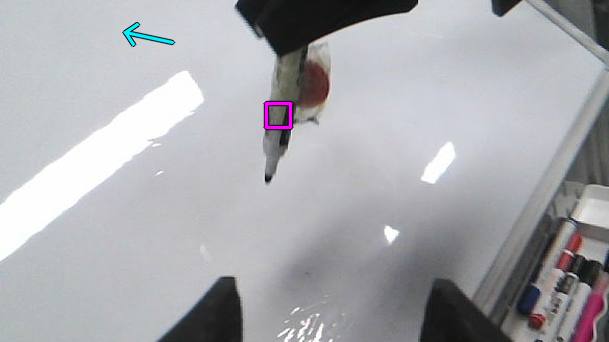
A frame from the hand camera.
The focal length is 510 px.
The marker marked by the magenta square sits 16 cm from the gripper's fingertips.
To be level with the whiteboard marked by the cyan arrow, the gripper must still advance 32 cm.
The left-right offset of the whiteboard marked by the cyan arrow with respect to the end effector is 16 cm left.
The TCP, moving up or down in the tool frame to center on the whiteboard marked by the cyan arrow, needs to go 3 cm up.
